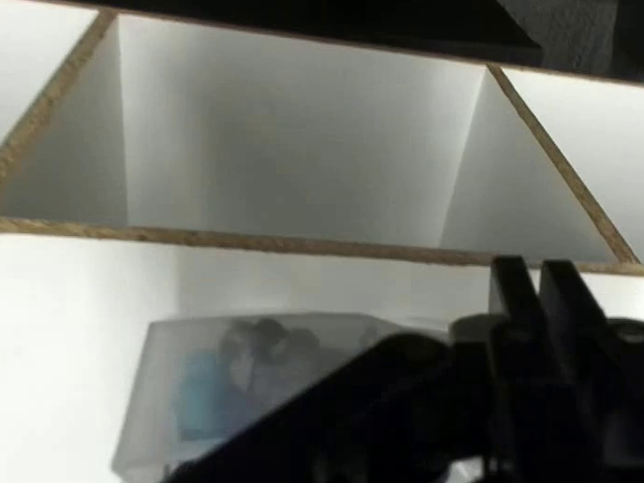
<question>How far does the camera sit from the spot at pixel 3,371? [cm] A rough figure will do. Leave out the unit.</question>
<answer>32</answer>
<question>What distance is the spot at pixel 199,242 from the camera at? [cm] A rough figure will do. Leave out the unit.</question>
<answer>28</answer>
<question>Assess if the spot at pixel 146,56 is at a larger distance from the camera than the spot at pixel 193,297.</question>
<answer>Yes.</answer>
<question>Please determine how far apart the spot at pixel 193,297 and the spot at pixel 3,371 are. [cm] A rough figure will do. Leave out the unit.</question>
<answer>9</answer>
